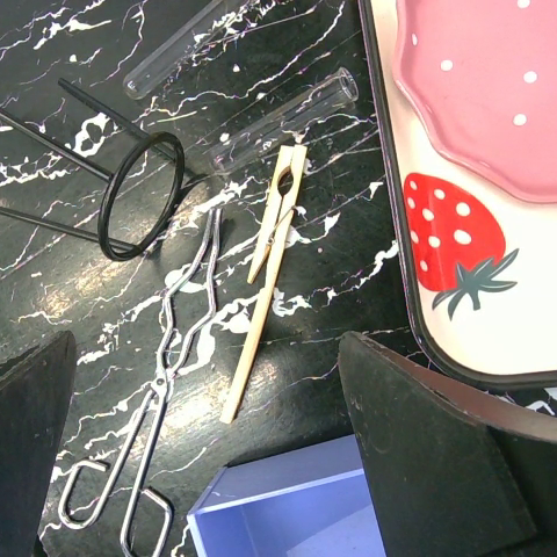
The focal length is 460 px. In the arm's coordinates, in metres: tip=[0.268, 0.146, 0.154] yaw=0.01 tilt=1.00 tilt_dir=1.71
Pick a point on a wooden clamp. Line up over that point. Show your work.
Wooden clamp: at (272, 276)
Where the gripper would land: (254, 338)
Offset right in the picture: about 0.012 m
Offset up in the picture: about 0.038 m
Picture right, in the arm's axes = (cos(yaw), sin(yaw)) = (cos(0.01), sin(0.01)) = (1.000, 0.010)
Picture up, in the arm's axes = (-sin(yaw), cos(yaw)) = (-0.010, 1.000)
Move = offset right * picture right + offset up * picture up = 0.012 * (1.000, 0.010) + 0.038 * (-0.010, 1.000) = (0.012, 0.038) m
Target = tip + move = (0.268, 0.146) + (0.012, 0.038) = (0.280, 0.184) m
Distance to move = sqrt(0.012^2 + 0.038^2) = 0.040 m
Already lined up (within 0.02 m)? 0.040 >= 0.02, so no
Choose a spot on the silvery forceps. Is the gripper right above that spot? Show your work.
Silvery forceps: at (164, 375)
Where the gripper would land: (254, 338)
Offset right in the picture: about -0.061 m
Offset up in the picture: about -0.024 m
Picture right, in the arm's axes = (cos(yaw), sin(yaw)) = (cos(0.01), sin(0.01)) = (1.000, 0.010)
Picture up, in the arm's axes = (-sin(yaw), cos(yaw)) = (-0.010, 1.000)
Move = offset right * picture right + offset up * picture up = -0.061 * (1.000, 0.010) + (-0.024) * (-0.010, 1.000) = (-0.061, -0.025) m
Target = tip + move = (0.268, 0.146) + (-0.061, -0.025) = (0.207, 0.121) m
Distance to move = sqrt((-0.061)^2 + (-0.025)^2) = 0.066 m
Lined up (within 0.02 m)? 0.066 >= 0.02, so no
